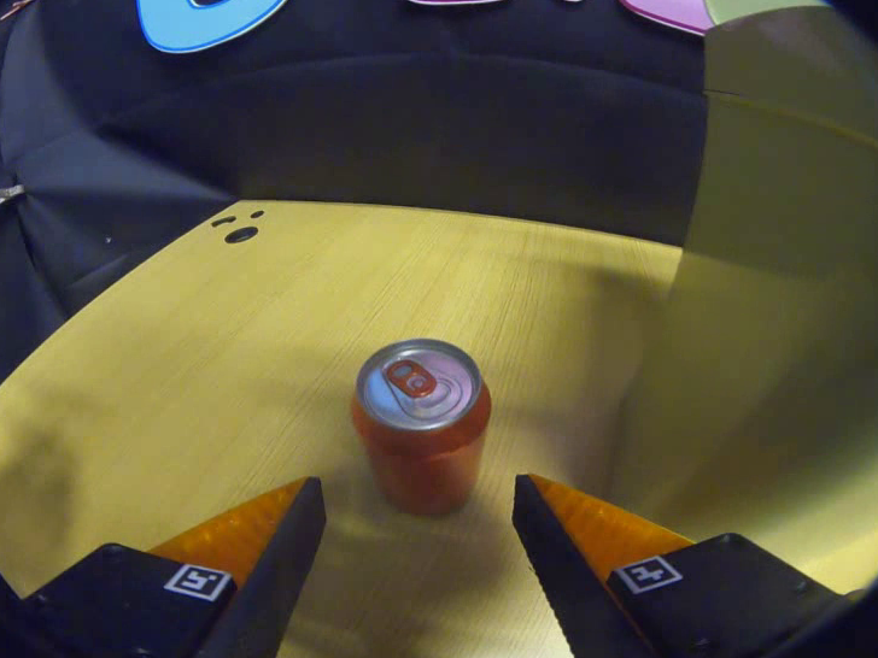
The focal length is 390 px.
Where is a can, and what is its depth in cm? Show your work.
Pixel: (419, 397)
Edges: (351, 410), (484, 440)
Size in the image = √((484 − 351)² + (440 − 410)²) = 136 px
Real size ≈ 5.7 cm
Distance from the camera = focal length × real size / size in the image = 390 × 5.7 / 136 = 16.3 cm
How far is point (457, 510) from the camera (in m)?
0.211
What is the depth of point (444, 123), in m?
0.388
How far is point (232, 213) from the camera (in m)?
0.637
